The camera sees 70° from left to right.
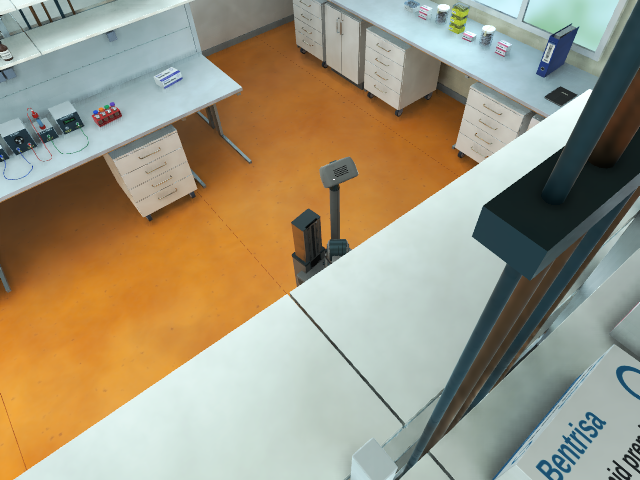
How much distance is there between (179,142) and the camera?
3.676 m

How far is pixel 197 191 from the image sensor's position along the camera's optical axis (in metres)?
4.270

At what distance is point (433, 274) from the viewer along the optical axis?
41.10 inches

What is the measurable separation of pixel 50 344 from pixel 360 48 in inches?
154.95

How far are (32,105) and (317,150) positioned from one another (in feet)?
8.013

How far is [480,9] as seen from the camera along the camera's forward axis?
415.3cm

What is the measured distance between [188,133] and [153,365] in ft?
8.466

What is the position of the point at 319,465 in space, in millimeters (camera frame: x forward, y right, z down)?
(806, -1, 401)

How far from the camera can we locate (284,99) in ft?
16.781

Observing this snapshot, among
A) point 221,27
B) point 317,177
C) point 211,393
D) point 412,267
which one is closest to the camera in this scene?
point 211,393

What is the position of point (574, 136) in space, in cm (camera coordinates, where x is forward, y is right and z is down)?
(31.7, 17.8, -7.2)

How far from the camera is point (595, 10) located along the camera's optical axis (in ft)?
11.232

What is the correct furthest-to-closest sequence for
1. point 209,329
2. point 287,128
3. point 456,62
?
1. point 287,128
2. point 456,62
3. point 209,329

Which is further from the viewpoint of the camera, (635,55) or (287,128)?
(287,128)

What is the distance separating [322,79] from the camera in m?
5.329

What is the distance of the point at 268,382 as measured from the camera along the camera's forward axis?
90.2cm

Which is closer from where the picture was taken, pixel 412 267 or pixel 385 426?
pixel 385 426

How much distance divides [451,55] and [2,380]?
429.9 centimetres

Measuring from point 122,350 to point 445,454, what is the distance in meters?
3.023

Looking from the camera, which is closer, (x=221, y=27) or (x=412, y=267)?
(x=412, y=267)

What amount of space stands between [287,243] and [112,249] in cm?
150.2

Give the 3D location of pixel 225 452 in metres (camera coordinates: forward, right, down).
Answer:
(0.825, -0.172, 0.387)

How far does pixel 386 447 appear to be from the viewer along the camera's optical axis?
3.742 feet
